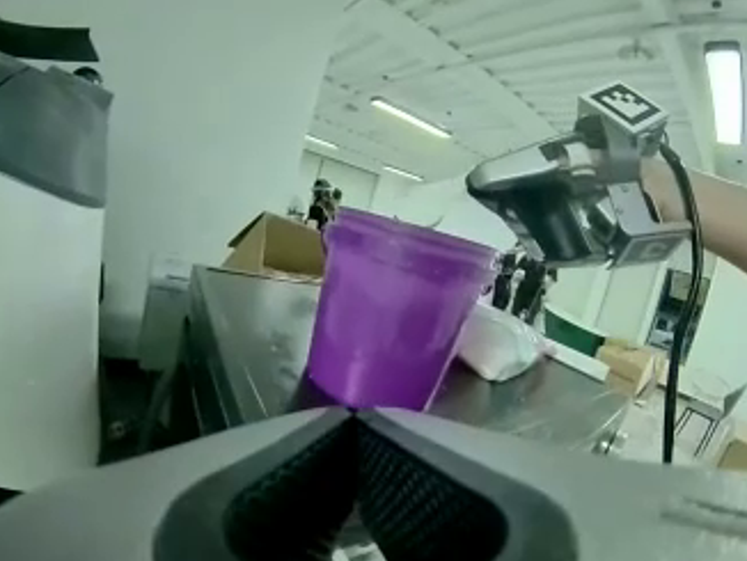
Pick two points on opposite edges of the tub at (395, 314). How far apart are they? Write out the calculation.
Actual span ≈ 12.5 cm
Opposite edges: (320, 298), (456, 337)
Apparent span = √((456 − 320)² + (337 − 298)²) = 141 px
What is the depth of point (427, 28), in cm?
244.3
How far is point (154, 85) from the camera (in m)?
1.210
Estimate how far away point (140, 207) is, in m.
1.314
